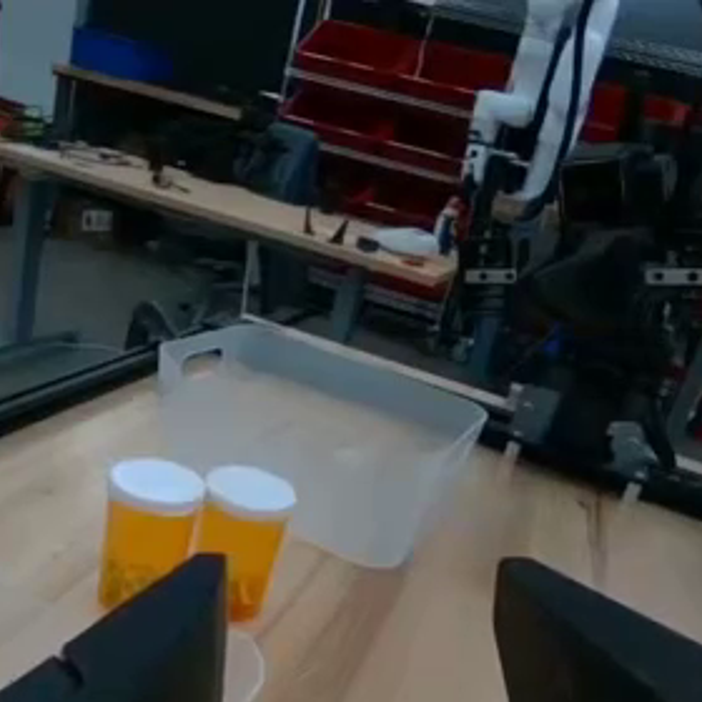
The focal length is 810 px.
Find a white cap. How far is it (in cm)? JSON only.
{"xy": [251, 490], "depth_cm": 39.6}
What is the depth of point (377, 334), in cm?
390.0
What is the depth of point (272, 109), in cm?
374.9
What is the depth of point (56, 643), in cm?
35.7
